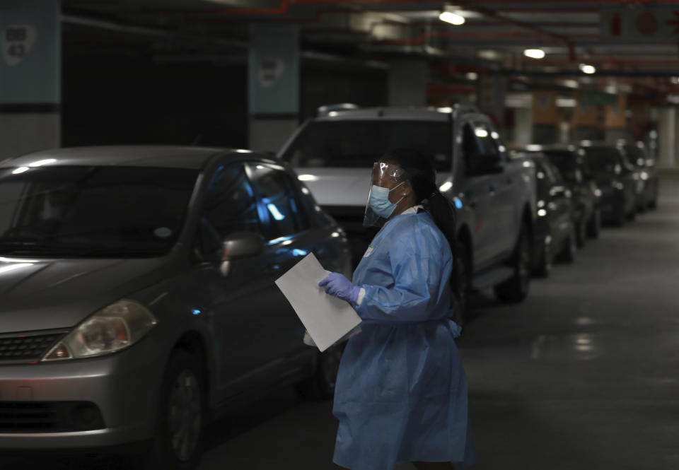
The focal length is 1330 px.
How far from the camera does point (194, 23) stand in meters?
28.0

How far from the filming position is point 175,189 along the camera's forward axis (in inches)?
289

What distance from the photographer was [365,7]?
84.4 ft

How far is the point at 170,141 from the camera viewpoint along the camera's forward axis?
171 feet

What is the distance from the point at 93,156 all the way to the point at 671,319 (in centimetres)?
754

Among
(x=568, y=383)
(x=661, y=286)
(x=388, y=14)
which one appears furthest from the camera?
(x=388, y=14)

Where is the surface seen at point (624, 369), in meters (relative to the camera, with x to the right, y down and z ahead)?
(2.19, 1.04, 10.20)

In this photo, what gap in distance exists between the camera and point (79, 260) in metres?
6.61

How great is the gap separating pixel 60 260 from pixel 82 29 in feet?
91.5

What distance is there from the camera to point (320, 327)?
4.77m

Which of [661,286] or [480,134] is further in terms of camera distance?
[661,286]

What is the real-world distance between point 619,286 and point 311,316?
12.3 meters

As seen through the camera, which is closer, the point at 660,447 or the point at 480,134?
the point at 660,447

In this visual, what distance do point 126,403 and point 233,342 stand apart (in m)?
1.21

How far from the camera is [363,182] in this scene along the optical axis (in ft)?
39.8

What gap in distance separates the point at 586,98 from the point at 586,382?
55168 millimetres

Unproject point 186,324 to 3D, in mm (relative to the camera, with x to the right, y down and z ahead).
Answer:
(-746, 438, 6465)

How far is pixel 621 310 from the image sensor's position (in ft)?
46.2

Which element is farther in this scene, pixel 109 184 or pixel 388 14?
pixel 388 14

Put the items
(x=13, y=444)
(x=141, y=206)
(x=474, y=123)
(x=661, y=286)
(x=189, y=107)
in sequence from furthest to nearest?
(x=189, y=107) > (x=661, y=286) > (x=474, y=123) > (x=141, y=206) > (x=13, y=444)

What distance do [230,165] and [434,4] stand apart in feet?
56.4

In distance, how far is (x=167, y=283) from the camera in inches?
255

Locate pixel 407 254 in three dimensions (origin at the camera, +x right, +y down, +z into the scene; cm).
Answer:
(24, 7, 475)
